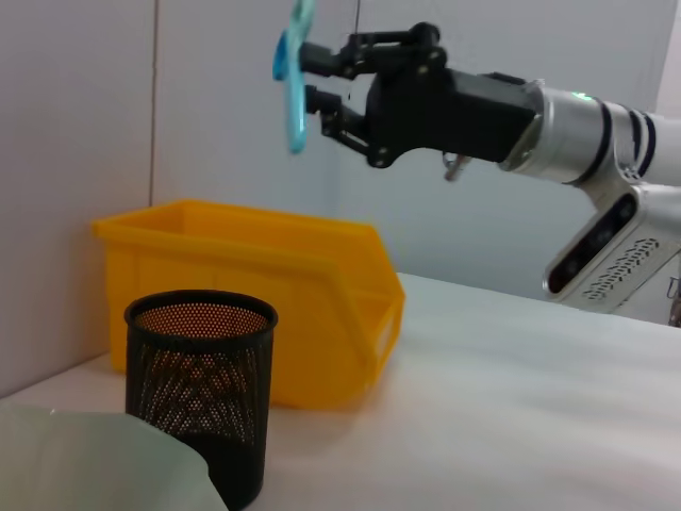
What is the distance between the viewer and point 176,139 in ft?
1.873

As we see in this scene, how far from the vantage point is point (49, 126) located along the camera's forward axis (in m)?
0.446

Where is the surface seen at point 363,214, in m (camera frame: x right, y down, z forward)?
(0.043, -0.063, 0.927)

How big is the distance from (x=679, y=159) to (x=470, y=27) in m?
0.511

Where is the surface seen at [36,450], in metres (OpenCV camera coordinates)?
(-0.149, 0.097, 0.328)

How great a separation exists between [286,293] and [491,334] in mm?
300

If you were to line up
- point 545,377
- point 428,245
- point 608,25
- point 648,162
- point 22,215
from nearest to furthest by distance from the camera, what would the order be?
point 648,162
point 22,215
point 545,377
point 608,25
point 428,245

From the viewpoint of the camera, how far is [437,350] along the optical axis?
0.613 m

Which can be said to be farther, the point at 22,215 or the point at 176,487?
the point at 22,215

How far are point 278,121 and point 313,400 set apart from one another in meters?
0.370

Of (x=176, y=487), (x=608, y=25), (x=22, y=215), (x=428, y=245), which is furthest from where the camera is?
(x=428, y=245)

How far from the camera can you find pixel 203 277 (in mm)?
459

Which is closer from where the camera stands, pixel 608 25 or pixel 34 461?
pixel 34 461

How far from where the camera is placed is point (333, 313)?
0.440 m

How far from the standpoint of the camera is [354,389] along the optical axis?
1.500 feet

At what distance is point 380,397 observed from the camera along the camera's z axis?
50.8cm

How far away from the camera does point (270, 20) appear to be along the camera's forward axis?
67.1 cm

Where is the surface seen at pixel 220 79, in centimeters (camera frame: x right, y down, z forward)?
(-10.6, -16.8, 61.2)

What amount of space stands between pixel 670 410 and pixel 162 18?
1.704 ft

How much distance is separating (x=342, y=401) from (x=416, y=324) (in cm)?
20.8

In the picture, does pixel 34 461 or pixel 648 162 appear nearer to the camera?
pixel 34 461

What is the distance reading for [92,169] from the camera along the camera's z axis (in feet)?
1.603

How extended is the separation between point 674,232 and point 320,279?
0.210 metres
